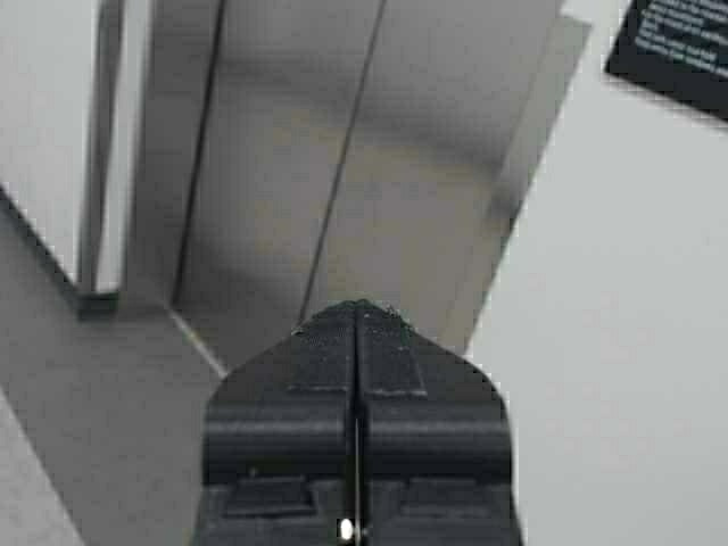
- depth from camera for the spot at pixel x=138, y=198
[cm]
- about 190.8 cm
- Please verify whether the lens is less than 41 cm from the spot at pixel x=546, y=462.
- no
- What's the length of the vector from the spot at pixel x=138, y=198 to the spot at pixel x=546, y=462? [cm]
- about 133.8 cm
